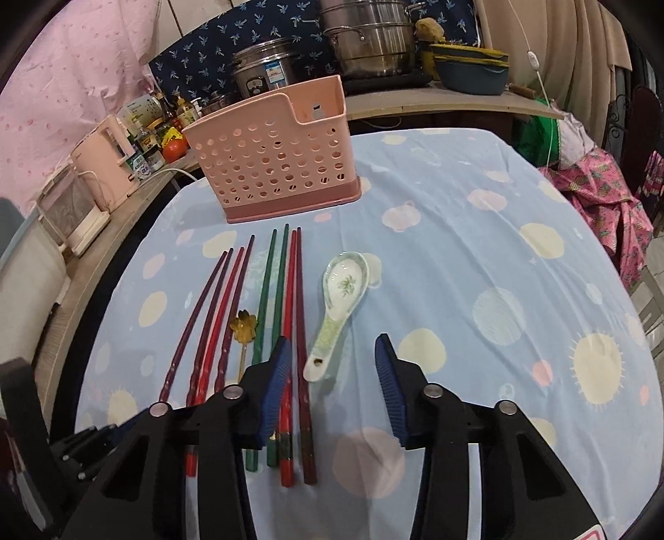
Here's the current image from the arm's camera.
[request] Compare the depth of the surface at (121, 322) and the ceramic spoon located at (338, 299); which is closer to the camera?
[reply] the ceramic spoon located at (338, 299)
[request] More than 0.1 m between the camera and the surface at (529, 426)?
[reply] no
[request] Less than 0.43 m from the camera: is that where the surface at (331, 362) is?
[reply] yes
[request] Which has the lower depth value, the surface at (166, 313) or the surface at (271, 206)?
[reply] the surface at (166, 313)
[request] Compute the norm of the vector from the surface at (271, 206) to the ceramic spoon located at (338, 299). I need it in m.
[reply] 0.164 m
